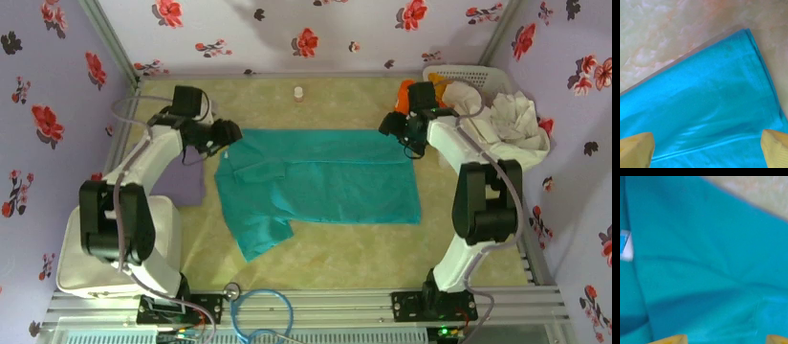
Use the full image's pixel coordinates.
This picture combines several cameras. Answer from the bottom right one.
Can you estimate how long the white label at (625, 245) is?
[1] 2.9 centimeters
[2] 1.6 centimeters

1

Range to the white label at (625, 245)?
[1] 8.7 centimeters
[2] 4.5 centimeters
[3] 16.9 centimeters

3

